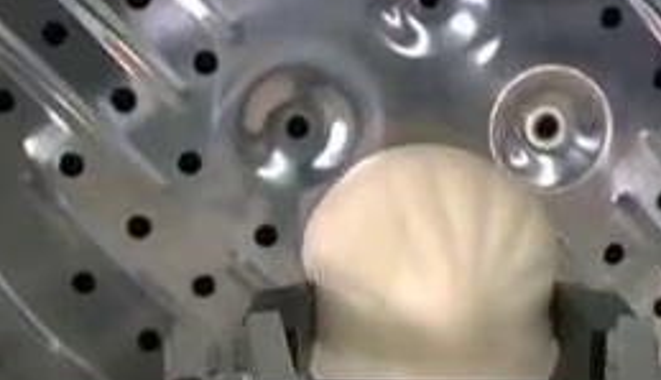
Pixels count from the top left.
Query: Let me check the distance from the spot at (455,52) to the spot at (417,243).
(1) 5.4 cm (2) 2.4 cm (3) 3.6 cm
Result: (1)
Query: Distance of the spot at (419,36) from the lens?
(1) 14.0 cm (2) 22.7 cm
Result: (2)
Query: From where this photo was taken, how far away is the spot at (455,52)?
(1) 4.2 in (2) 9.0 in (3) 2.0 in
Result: (2)
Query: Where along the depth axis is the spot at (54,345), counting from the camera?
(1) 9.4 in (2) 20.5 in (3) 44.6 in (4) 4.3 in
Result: (1)
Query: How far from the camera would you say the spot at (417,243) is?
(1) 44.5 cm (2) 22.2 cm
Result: (2)
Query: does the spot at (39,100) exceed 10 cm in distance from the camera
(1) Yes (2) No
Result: (1)
